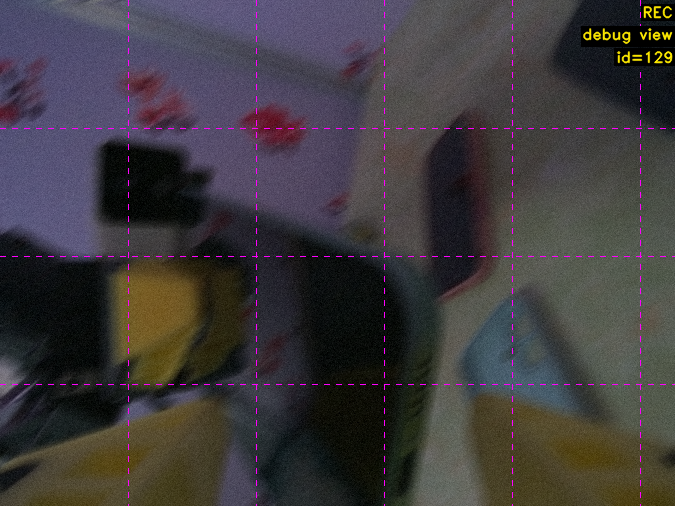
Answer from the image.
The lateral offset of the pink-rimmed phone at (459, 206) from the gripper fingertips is 90mm to the right.
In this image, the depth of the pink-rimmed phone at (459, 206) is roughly 318mm.
